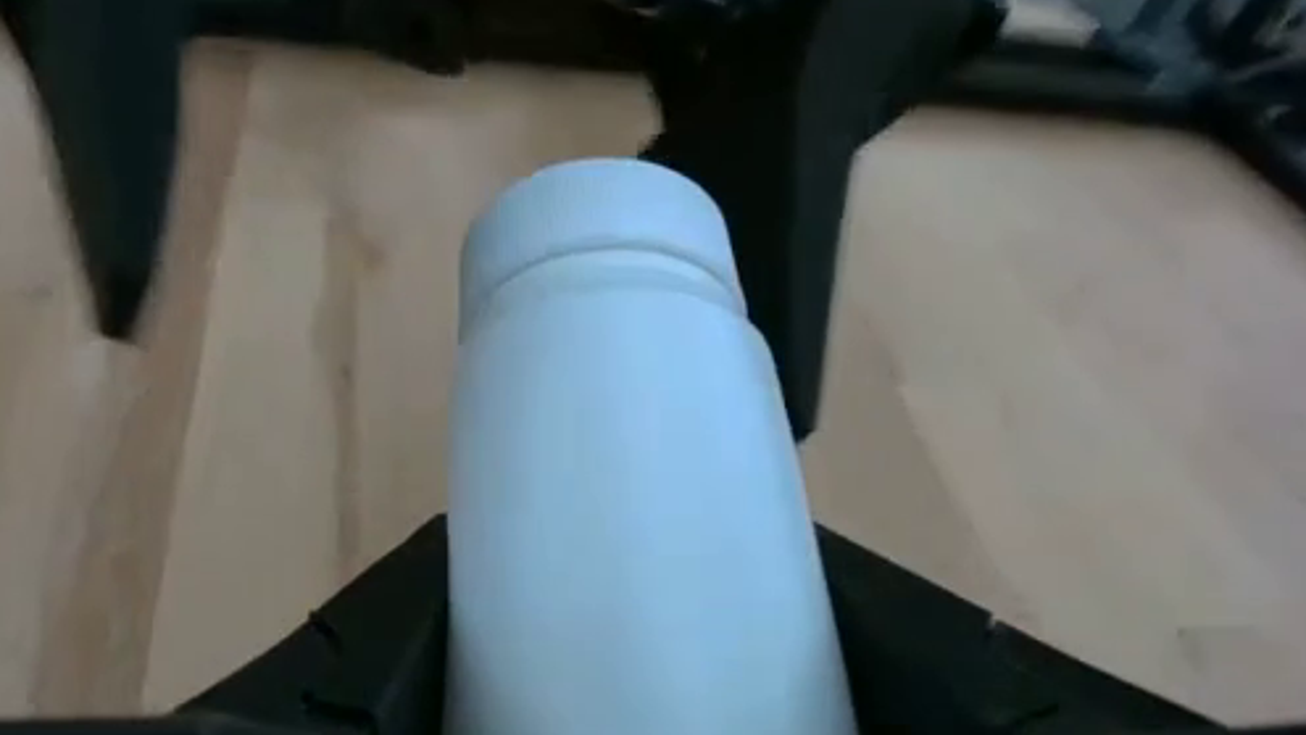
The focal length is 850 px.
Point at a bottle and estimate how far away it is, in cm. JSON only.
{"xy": [646, 688], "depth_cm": 7.0}
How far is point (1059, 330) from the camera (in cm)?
33.7
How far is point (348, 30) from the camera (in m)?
0.384
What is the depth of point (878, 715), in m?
0.074
